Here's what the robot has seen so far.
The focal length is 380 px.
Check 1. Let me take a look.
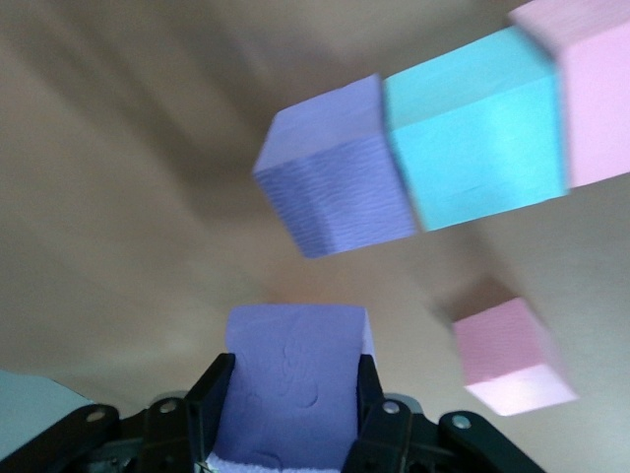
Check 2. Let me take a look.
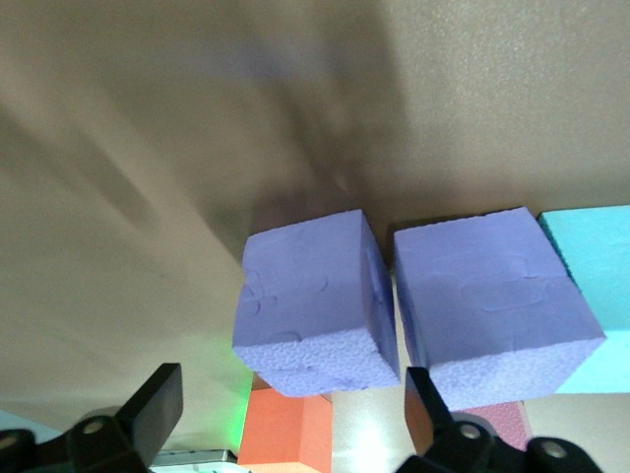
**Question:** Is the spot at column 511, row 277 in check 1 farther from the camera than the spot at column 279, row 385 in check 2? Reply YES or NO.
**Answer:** YES

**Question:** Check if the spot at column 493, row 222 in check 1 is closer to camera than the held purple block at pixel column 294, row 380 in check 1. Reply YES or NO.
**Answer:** NO

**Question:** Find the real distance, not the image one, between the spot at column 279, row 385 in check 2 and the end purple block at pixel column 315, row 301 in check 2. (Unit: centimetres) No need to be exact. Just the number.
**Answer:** 5

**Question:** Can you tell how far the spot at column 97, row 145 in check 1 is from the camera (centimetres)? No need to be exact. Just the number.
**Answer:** 24

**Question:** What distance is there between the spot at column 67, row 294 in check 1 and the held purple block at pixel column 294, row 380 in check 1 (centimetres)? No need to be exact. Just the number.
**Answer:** 31

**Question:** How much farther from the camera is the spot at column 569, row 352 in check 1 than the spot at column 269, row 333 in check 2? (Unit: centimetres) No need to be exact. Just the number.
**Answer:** 20

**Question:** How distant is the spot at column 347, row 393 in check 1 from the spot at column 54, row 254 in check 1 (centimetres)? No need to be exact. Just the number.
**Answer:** 29

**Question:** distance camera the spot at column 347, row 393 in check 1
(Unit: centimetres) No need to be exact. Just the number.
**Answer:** 13

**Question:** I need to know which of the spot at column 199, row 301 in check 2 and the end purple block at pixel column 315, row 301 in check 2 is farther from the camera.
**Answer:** spot at column 199, row 301 in check 2

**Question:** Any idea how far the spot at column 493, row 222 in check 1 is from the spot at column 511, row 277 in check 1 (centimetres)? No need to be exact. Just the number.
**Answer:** 6

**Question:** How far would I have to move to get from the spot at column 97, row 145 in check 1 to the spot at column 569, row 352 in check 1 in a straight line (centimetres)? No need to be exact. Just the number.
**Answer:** 42

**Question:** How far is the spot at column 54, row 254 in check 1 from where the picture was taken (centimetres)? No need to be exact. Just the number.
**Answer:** 31

